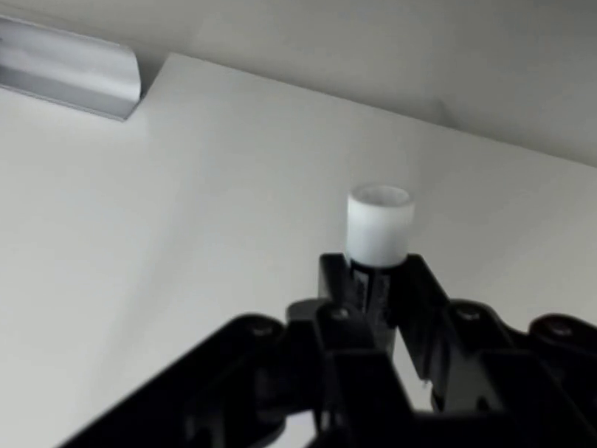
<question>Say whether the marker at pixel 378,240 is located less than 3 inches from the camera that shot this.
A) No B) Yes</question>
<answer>A)</answer>
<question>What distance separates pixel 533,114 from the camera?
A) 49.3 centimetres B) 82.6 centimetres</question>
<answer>A)</answer>
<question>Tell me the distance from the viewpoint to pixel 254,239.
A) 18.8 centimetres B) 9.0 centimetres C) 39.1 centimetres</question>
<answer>C)</answer>
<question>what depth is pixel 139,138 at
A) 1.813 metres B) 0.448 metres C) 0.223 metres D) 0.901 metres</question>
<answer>B)</answer>
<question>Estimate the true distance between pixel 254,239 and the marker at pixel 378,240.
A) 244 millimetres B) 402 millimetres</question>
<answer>A)</answer>
